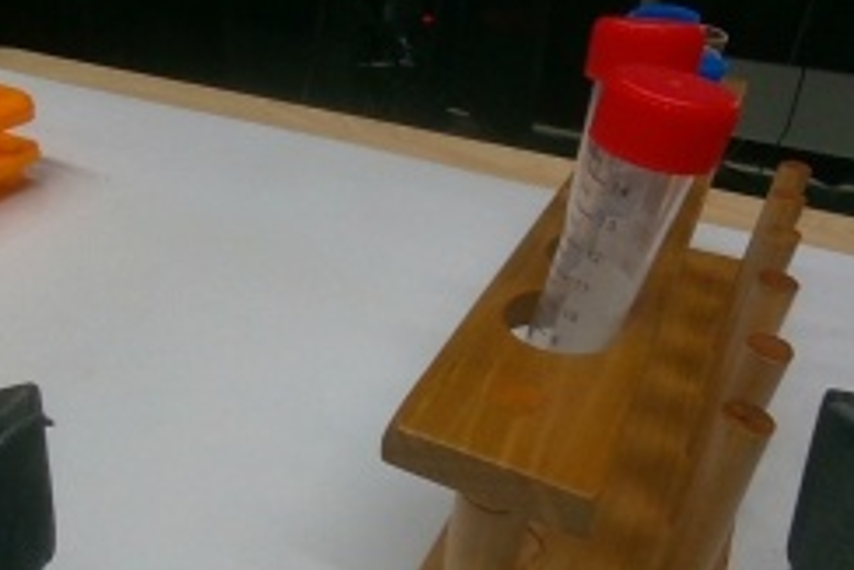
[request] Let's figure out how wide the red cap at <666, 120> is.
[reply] Roughly 0.019 meters.
